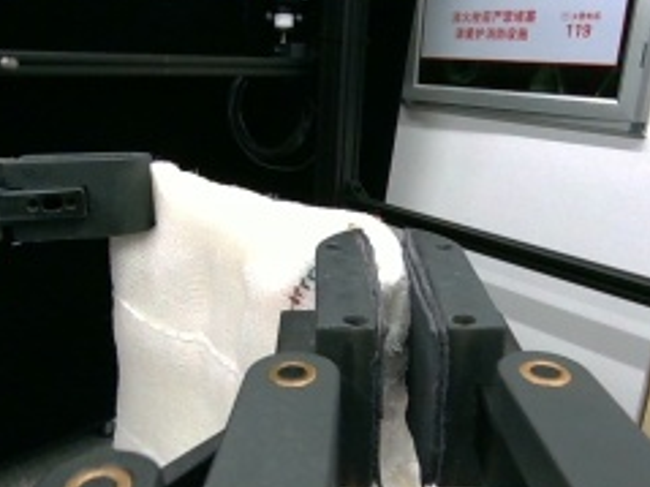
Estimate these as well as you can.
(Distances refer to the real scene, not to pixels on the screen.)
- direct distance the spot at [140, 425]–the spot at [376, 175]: 1.49 m.
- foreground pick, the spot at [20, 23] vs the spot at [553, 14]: The spot at [20, 23].
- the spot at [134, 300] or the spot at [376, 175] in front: The spot at [134, 300].
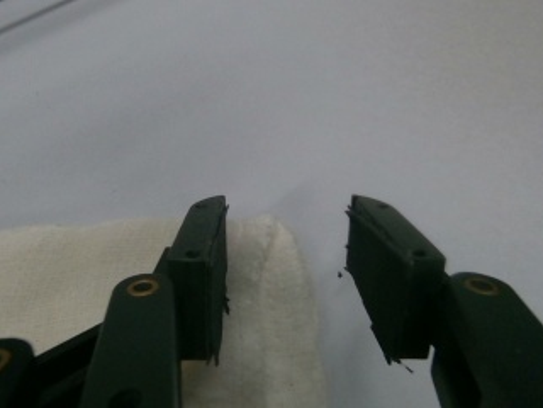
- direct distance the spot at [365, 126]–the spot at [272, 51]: 0.06 m.
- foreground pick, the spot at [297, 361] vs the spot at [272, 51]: The spot at [297, 361].
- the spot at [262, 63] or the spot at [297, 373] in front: The spot at [297, 373].
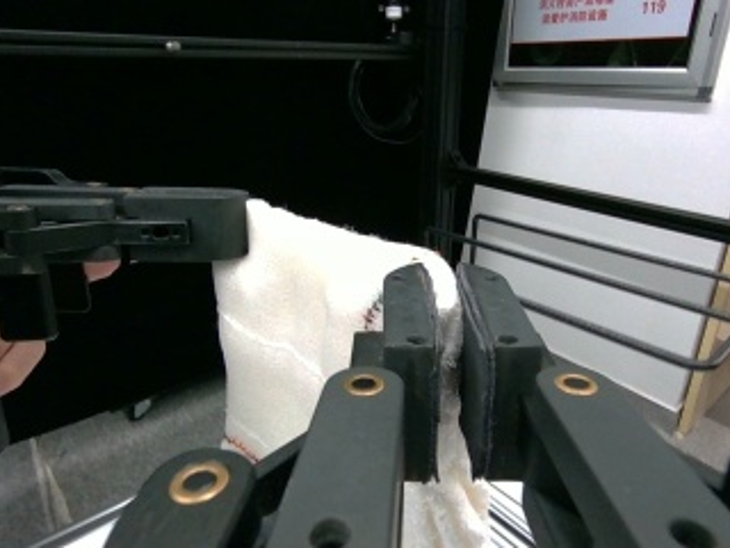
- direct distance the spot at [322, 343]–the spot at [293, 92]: 1.27 m.
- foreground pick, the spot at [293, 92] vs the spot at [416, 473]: The spot at [416, 473].
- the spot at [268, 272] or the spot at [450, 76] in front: The spot at [268, 272].
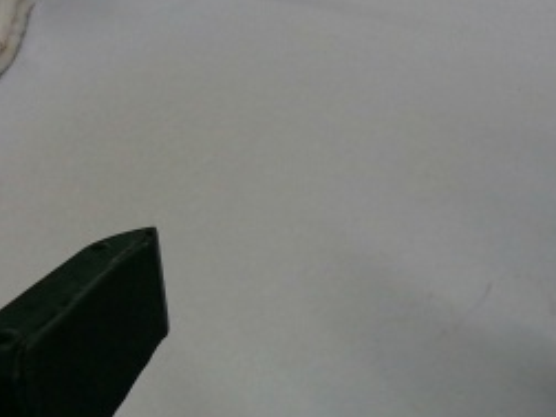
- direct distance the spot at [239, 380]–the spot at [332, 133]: 0.11 m.
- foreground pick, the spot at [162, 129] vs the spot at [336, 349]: The spot at [336, 349].
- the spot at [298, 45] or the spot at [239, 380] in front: The spot at [239, 380].
